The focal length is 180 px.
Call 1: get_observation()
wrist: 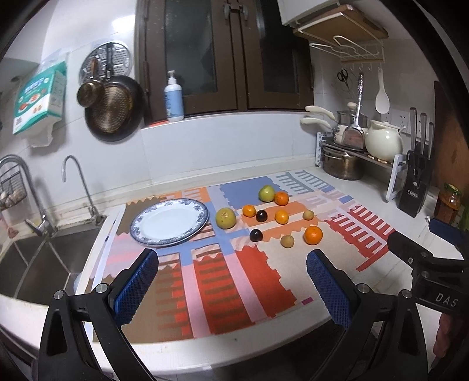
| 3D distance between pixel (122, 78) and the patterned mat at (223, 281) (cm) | 62.2 |
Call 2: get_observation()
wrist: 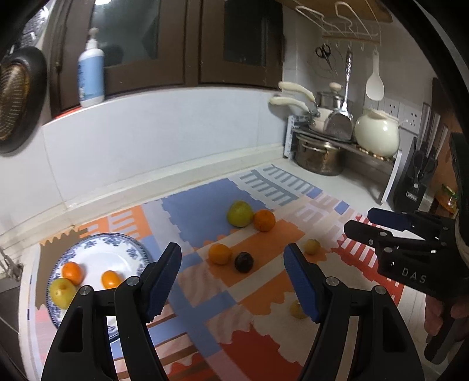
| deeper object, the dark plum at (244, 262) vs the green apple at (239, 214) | green apple |
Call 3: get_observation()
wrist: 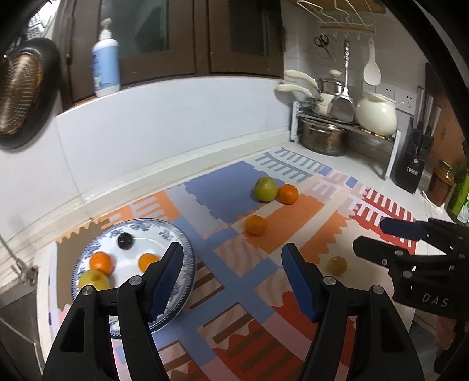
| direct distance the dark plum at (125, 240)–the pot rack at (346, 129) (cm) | 64.5 |
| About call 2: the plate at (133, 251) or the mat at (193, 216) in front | plate |
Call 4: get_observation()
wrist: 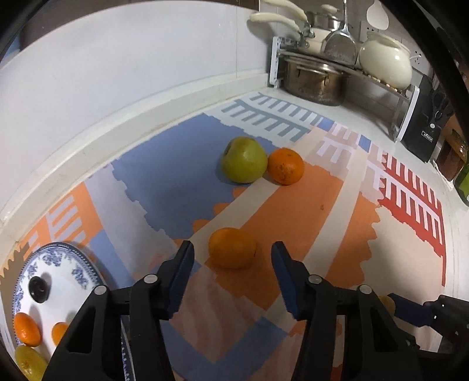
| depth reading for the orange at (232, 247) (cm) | 12.1 |
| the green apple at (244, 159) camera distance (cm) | 16.4 |
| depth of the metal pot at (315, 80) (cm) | 34.2 |
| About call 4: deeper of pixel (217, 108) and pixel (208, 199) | pixel (217, 108) |
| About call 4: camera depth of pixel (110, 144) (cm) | 22.6 |
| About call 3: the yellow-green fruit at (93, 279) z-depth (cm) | 15.8 |
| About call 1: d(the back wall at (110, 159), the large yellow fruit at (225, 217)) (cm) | 46.6 |
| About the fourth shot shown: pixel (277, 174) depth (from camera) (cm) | 17.8 |
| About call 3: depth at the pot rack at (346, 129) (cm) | 46.1 |
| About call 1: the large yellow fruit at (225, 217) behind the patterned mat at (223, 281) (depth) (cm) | 11.5 |
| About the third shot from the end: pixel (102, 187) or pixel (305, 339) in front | pixel (305, 339) |
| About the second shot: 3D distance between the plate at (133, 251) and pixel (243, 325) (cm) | 20.3 |
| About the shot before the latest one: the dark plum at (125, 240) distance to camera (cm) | 24.7 |
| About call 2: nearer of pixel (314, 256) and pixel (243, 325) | pixel (243, 325) |
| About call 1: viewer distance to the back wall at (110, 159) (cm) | 51.4 |
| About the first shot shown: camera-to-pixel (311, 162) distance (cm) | 76.0 |
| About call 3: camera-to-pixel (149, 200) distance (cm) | 36.3 |
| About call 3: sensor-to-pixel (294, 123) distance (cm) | 60.3 |
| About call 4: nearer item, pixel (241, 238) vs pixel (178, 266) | pixel (178, 266) |
